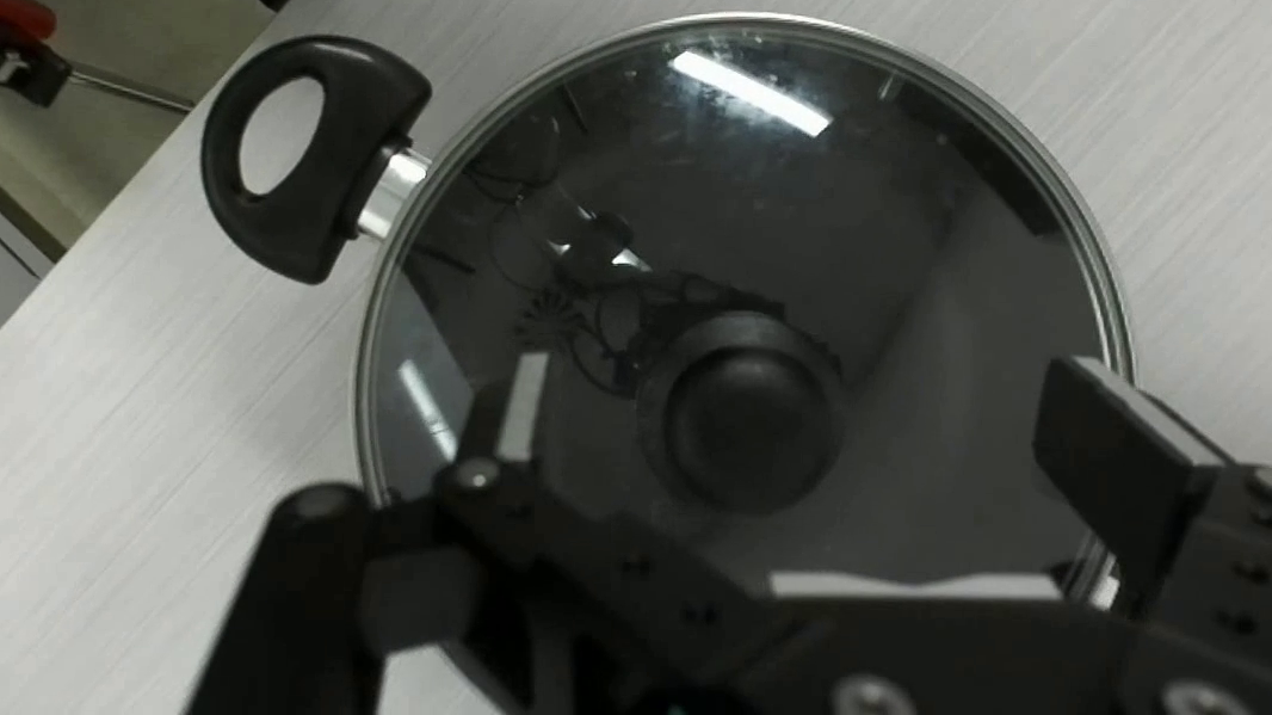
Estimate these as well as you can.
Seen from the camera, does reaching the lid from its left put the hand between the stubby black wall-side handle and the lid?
Yes.

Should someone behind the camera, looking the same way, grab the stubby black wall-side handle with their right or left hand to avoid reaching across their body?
Left.

